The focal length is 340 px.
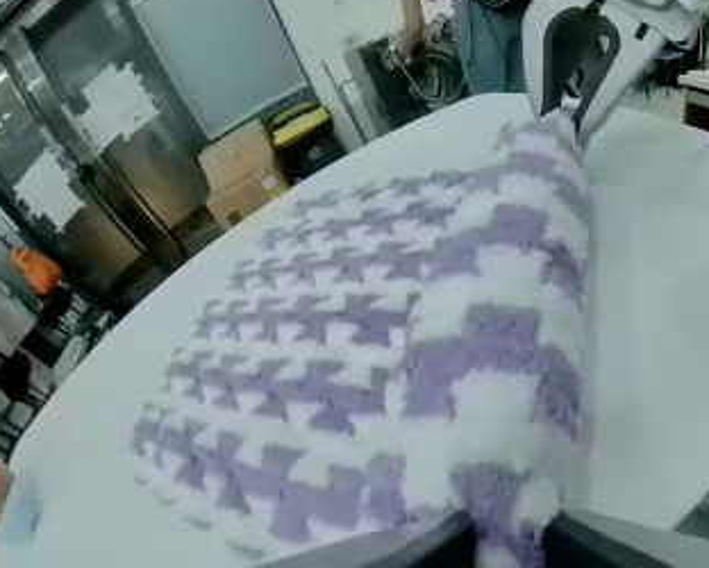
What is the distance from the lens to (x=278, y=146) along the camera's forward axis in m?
3.35

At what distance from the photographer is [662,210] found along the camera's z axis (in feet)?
0.59

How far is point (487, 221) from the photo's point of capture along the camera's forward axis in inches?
6.07

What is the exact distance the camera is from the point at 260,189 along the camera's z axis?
3.10m

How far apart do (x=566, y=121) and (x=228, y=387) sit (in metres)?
0.30

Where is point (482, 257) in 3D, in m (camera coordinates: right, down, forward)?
(0.053, -0.012, 0.141)

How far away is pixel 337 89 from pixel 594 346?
3.63 m

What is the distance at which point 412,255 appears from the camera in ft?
0.82

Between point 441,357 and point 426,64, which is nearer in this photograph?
point 441,357

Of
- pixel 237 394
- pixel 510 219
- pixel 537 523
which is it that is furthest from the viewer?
pixel 237 394

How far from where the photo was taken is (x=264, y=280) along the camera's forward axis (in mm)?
335

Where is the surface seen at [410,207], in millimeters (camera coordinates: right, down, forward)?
(47, -69, 315)

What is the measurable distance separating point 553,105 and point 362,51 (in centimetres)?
296.3

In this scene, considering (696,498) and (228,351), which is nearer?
(696,498)

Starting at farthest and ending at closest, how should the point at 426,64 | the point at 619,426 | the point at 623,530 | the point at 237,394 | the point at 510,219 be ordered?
1. the point at 426,64
2. the point at 237,394
3. the point at 510,219
4. the point at 619,426
5. the point at 623,530

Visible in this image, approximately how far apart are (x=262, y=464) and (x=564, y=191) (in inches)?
8.45

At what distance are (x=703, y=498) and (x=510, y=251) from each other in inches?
5.15

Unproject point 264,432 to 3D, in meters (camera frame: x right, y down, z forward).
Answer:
(-0.053, 0.079, 0.190)

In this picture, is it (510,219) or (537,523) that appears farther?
(510,219)

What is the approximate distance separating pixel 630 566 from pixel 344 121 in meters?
3.79

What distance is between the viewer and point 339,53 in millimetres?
3197

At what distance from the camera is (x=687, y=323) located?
11.6 centimetres

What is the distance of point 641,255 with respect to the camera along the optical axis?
0.529ft
